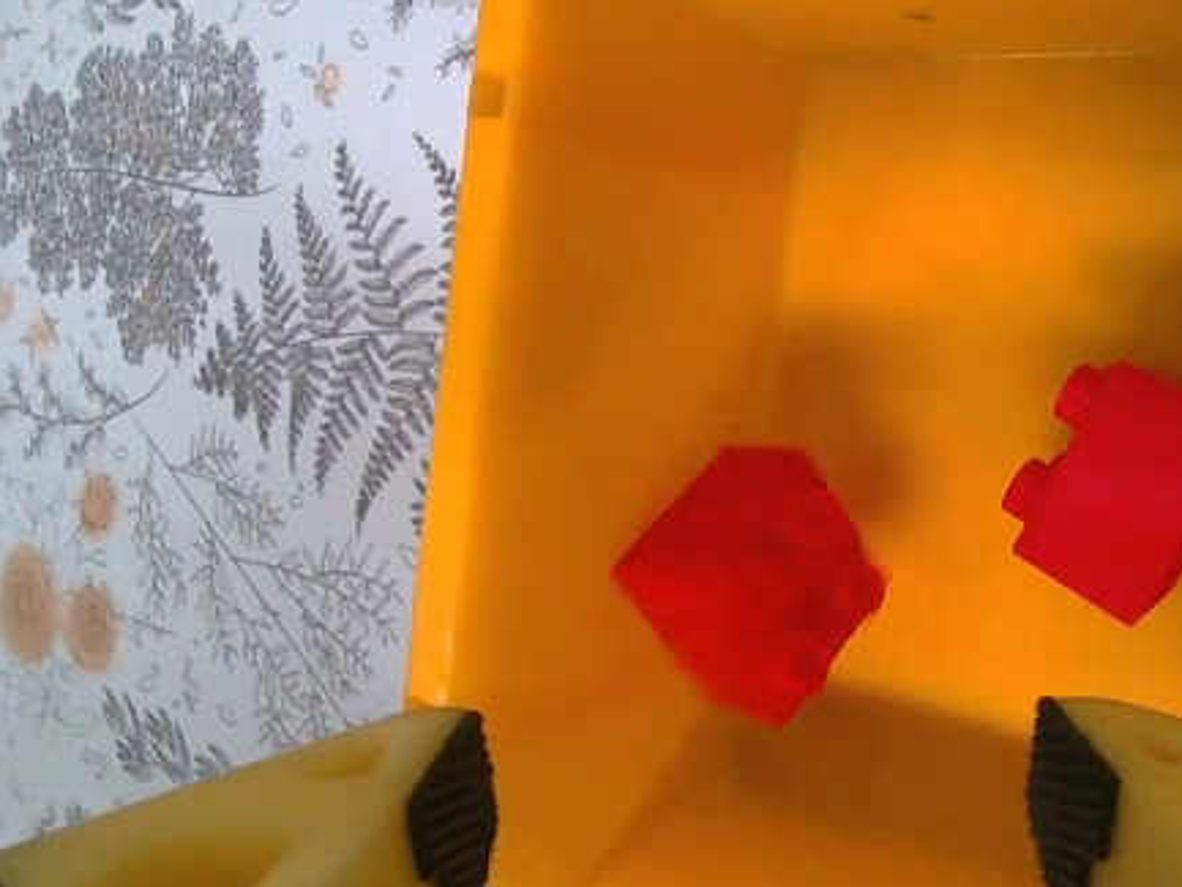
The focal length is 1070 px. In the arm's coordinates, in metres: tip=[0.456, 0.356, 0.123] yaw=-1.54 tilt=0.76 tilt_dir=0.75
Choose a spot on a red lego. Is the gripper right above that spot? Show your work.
Red lego: at (754, 579)
Where the gripper would land: (1071, 606)
Error right in the picture ≈ -0.038 m
Error up in the picture ≈ 0.006 m
Picture right, in the arm's axes = (cos(yaw), sin(yaw)) = (cos(-1.54), sin(-1.54)) = (0.031, -1.000)
Picture up, in the arm's axes = (-sin(yaw), cos(yaw)) = (1.000, 0.031)
Move = error right × picture right + error up × picture up = -0.038 × (0.031, -1.000) + 0.006 × (1.000, 0.031) = (0.005, 0.038) m
New position = tip + move = (0.456, 0.356) + (0.005, 0.038) = (0.461, 0.394) m
Distance to move = √(0.005² + 0.038²) = 0.038 m
Lined up (within 0.02 m)? 0.038 ≥ 0.02, so no
